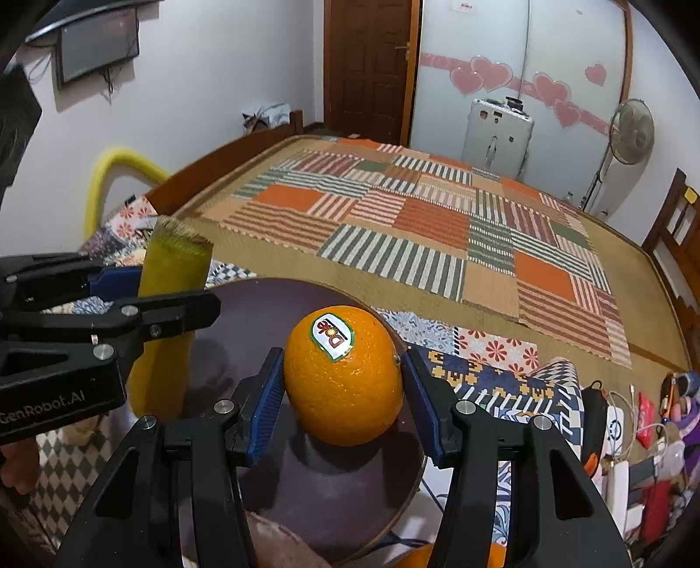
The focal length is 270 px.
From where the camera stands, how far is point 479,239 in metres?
0.585

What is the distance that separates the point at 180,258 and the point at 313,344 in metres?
0.069

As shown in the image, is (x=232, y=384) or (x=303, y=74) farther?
(x=303, y=74)

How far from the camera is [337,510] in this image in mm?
100

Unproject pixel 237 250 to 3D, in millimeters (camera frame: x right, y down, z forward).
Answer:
(-222, -84, 543)

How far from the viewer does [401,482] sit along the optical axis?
103 millimetres

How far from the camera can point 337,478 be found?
0.115 meters

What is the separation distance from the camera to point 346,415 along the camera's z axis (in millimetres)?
88

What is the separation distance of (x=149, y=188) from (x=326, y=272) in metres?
1.192

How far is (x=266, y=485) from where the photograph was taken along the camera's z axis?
11.2 cm

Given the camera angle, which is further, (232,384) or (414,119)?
(414,119)

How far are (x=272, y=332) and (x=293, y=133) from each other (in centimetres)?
119.7

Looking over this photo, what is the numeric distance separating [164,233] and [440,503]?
7.82 inches

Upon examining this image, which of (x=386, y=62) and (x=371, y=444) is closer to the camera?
(x=371, y=444)

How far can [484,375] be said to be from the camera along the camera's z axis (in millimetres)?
167

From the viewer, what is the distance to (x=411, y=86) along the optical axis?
4.481ft

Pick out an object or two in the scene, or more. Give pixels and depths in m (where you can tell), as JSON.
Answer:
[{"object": "stickered orange", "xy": [343, 375], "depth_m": 0.089}, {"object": "peeled pinkish fruit", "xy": [280, 542]}, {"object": "plate", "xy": [262, 306], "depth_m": 0.185}]

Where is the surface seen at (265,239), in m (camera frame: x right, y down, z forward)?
(-0.166, -0.111, 0.567)
